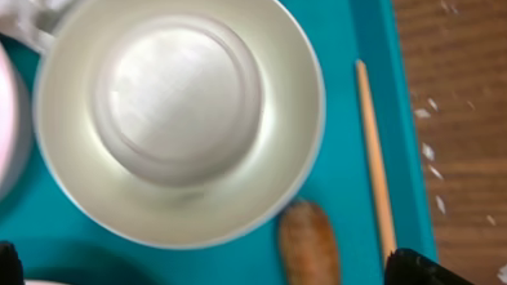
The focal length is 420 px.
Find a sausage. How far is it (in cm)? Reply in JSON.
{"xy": [308, 248], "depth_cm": 18.9}
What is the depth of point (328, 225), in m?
0.195
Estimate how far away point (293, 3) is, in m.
0.226
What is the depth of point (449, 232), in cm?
21.6
